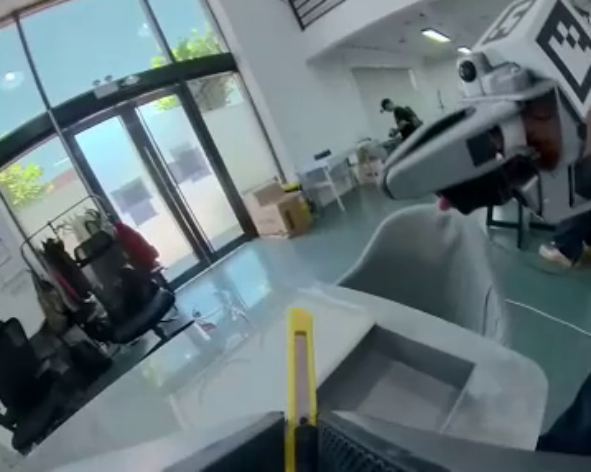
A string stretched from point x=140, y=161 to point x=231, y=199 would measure 1.32 m.
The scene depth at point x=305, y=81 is 3.96 m.
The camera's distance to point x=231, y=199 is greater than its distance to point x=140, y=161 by 0.77 m.
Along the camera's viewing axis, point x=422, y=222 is 0.54 m out.
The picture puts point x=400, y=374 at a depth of 0.25 m.
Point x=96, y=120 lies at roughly 2.50 m from the camera.
